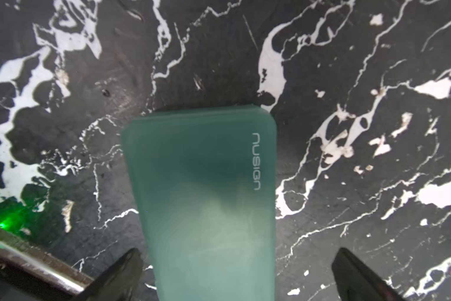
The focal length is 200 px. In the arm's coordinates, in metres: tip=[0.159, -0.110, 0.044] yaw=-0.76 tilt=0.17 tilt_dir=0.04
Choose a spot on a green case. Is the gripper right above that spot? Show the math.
Green case: at (201, 156)
Going straight down, the gripper lands at: (232, 209)
Offset right in the image ≈ -0.015 m
Offset up in the image ≈ 0.046 m
Image right, in the arm's axes = (cos(yaw), sin(yaw)) = (cos(-0.76), sin(-0.76)) = (0.725, -0.689)
Image up, in the arm's axes = (-sin(yaw), cos(yaw)) = (0.689, 0.725)
Move = offset right × image right + offset up × image up = -0.015 × (0.725, -0.689) + 0.046 × (0.689, 0.725) = (0.021, 0.044) m
Goal = tip + move = (0.159, -0.110) + (0.021, 0.044) = (0.180, -0.066) m
Length of the move = √(0.021² + 0.044²) = 0.049 m
Lined up (within 0.02 m)? 0.049 ≥ 0.02, so no
